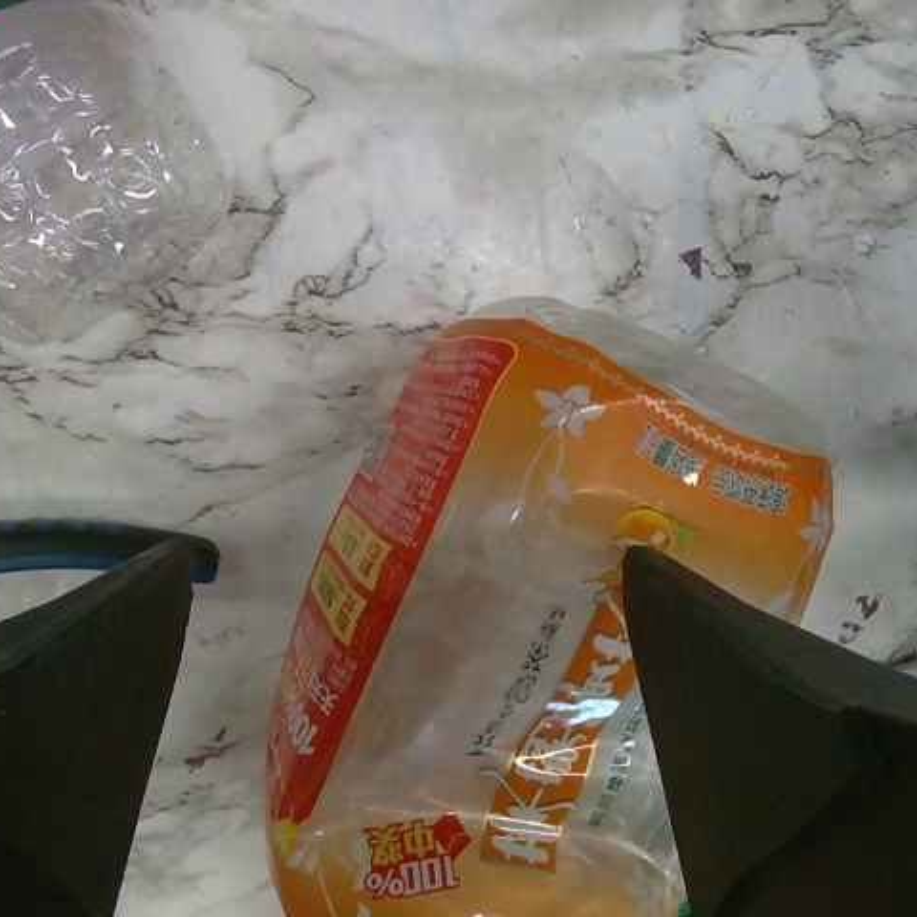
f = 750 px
would 0.8 inches of forward travel leave the gripper short of the bottle at pixel column 16, row 138
(Y/N)
Y
How much lateral travel brings the tool tip in line with the bottle at pixel column 16, row 138 in inches? Reply in plain English.
Lining my fingers up with the bottle at pixel column 16, row 138 takes a sideways move of 2.5 inches left.
